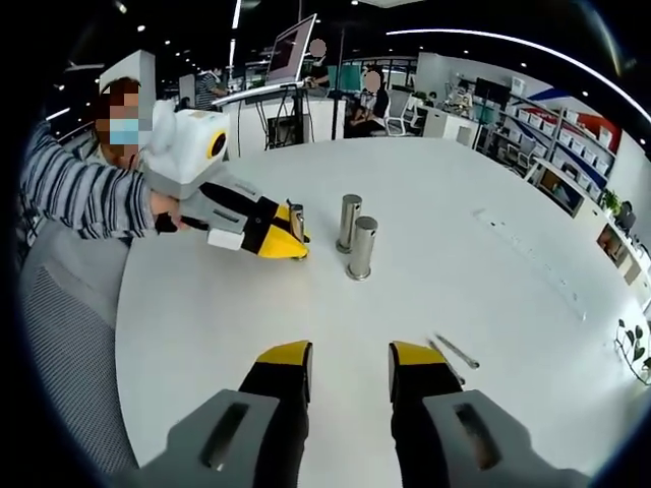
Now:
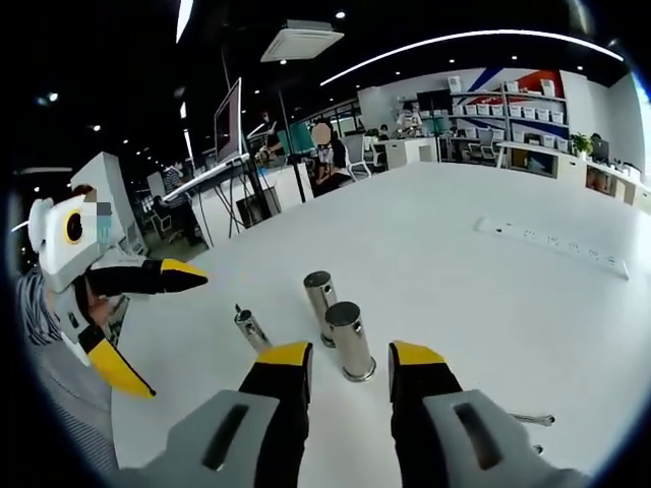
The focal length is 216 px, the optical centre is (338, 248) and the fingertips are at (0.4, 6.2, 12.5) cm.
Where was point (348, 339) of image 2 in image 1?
[364, 241]
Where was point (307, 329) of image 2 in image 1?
[327, 235]
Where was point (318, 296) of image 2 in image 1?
[349, 210]
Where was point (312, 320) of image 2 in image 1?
[335, 230]
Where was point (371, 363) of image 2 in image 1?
[368, 269]
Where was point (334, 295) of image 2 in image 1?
[359, 213]
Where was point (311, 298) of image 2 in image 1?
[343, 210]
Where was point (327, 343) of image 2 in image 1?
[340, 249]
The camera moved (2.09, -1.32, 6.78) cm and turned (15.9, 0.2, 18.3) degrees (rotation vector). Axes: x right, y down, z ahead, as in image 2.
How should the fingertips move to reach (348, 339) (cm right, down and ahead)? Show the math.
Match in image 1: (364, 241)
Lens distortion: too large to triangulate
Depth by eye ≈ 11.2 cm
Right of the camera ≈ 0.5 cm
Down from the camera ≈ 5.0 cm
From the fingertips = (right, down, depth) - fingertips = (0.5, 5.0, 11.2) - (0.4, 6.2, 12.5) = (0.1, -1.2, -1.3) cm
Is that point where the fingertips would close? maybe
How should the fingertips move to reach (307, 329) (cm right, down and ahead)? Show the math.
Match in image 1: (327, 235)
Lens distortion: too large to triangulate
Depth by eye ≈ 18.9 cm
Right of the camera ≈ -2.9 cm
Down from the camera ≈ 7.5 cm
From the fingertips = (right, down, depth) - fingertips = (-2.9, 7.5, 18.9) - (0.4, 6.2, 12.5) = (-3.3, 1.3, 6.4) cm
Is that point where the fingertips would close? no
